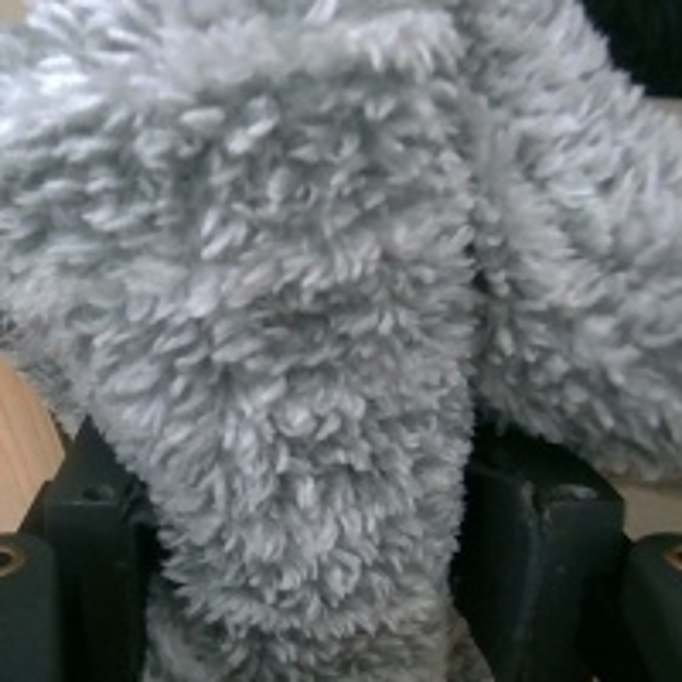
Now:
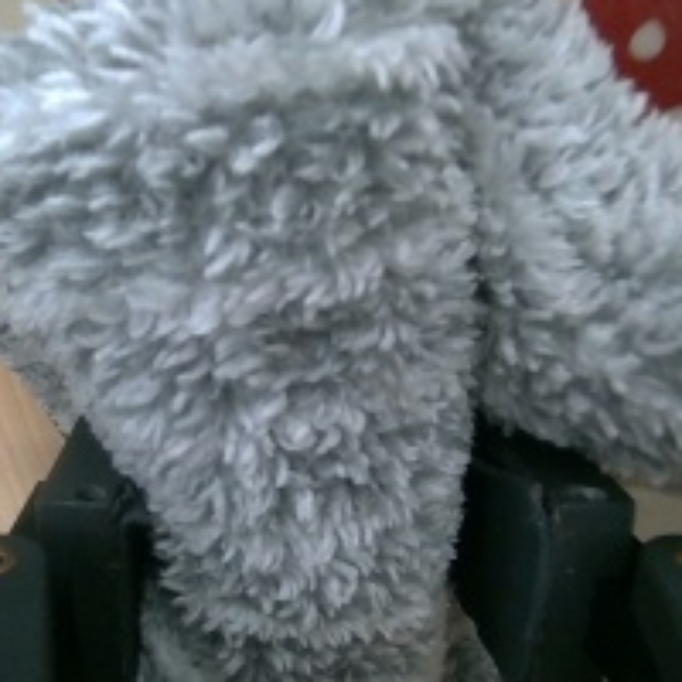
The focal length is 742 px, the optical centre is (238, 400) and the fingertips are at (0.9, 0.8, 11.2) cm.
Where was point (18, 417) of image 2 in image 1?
[42, 459]
